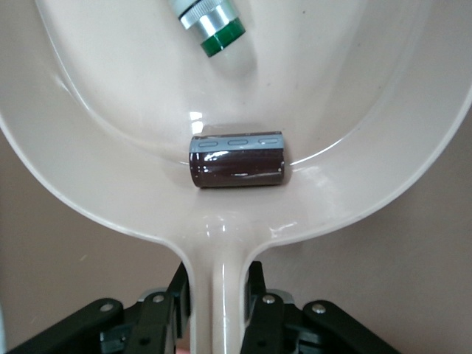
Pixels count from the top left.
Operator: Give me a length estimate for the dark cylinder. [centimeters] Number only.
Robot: 5.2
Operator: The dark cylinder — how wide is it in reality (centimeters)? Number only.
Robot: 3.0
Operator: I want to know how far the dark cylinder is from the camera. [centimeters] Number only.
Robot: 16.5
